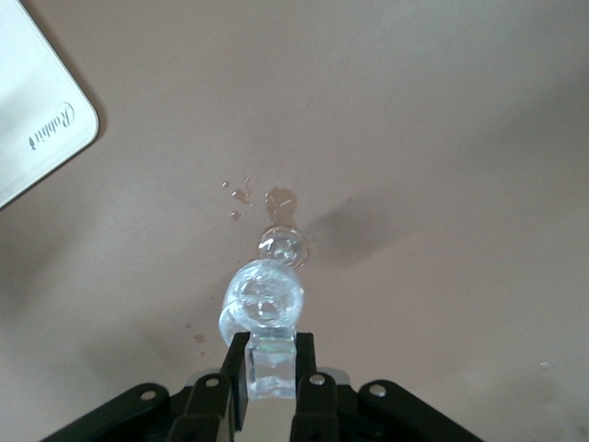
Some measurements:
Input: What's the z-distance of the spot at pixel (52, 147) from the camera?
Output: 486 mm
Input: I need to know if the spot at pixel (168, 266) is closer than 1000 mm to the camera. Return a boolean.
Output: true
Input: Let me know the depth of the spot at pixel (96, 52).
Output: 447 mm
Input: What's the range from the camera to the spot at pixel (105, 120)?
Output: 471 mm
